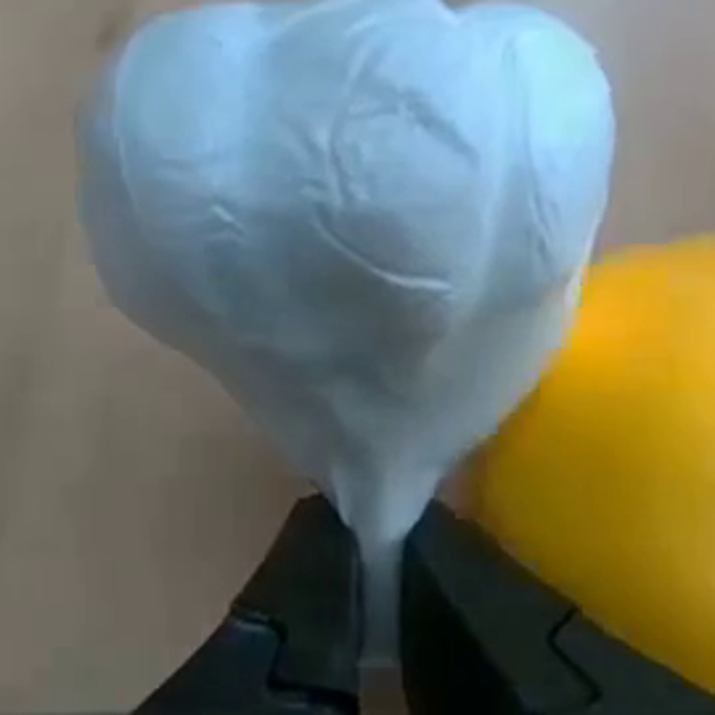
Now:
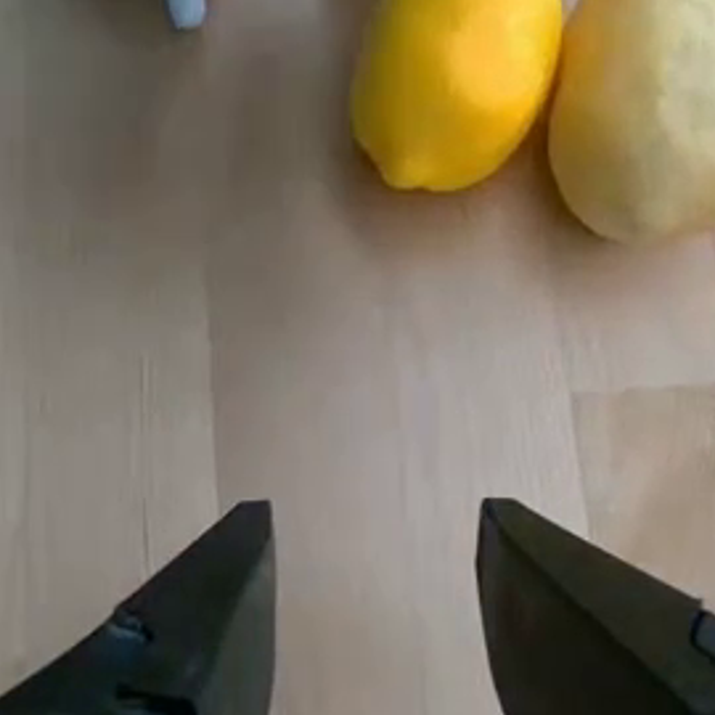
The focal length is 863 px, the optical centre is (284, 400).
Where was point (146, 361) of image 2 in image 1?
out of view
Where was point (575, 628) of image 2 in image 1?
on the gripper
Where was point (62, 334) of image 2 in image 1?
out of view
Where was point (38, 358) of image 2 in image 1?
out of view
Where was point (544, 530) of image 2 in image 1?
on the gripper
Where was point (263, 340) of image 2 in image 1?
out of view
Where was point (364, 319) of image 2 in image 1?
out of view
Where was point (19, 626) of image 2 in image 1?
out of view
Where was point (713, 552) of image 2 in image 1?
out of view
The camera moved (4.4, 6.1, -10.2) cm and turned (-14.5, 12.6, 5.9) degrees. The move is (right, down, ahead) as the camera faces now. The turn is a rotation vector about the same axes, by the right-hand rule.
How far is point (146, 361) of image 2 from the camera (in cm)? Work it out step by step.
Same point in image 1: out of view, so can't triangulate
Depth by eye ~ 21.9 cm
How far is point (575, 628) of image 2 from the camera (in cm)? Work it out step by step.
Same point in image 1: it moves with the camera, so can't triangulate
Depth by eye ~ 7.5 cm
